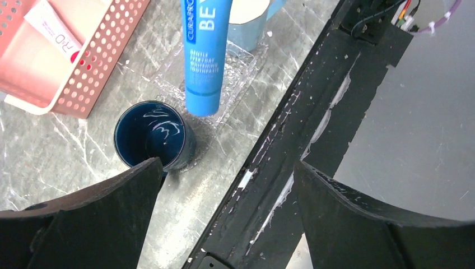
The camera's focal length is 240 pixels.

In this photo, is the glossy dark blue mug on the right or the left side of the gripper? left
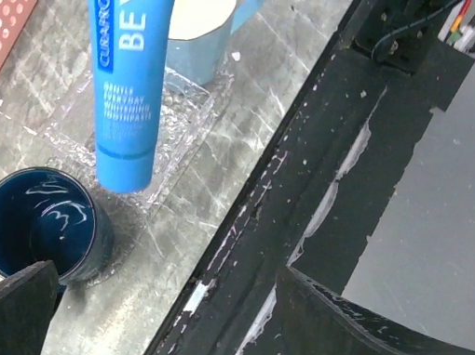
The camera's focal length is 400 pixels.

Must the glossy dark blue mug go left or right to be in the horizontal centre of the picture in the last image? right
